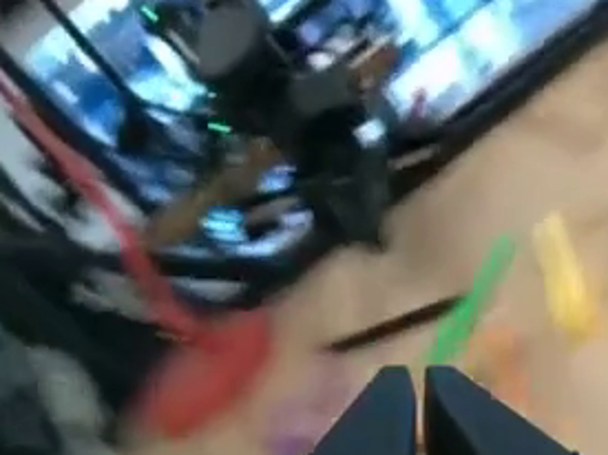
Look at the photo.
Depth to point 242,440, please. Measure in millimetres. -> 568 mm
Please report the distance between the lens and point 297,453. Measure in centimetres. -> 49.2 cm
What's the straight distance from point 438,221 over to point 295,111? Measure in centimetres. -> 16.7 cm
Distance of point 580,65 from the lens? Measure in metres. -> 0.707 m
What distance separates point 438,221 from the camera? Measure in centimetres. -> 63.9 cm
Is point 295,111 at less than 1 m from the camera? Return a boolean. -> true
